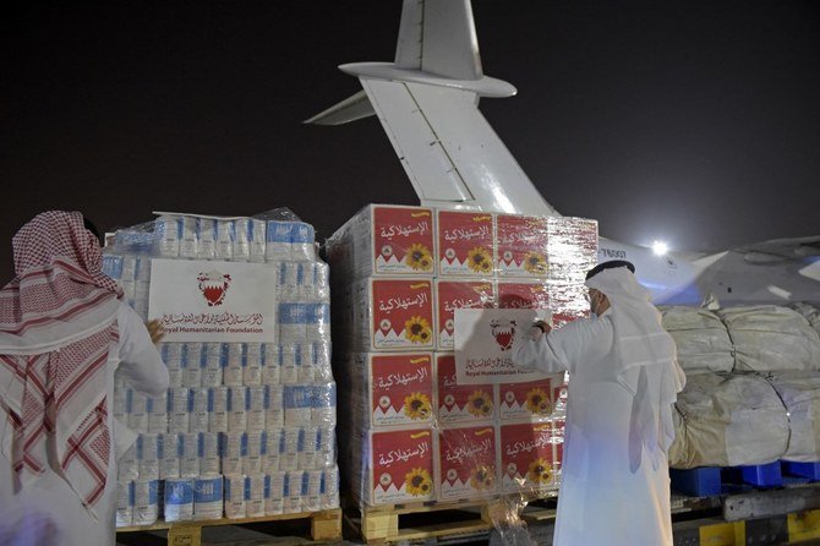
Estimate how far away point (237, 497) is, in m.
3.68
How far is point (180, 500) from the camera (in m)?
3.60
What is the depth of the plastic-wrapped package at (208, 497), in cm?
363.1
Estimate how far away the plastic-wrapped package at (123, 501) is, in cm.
352.0
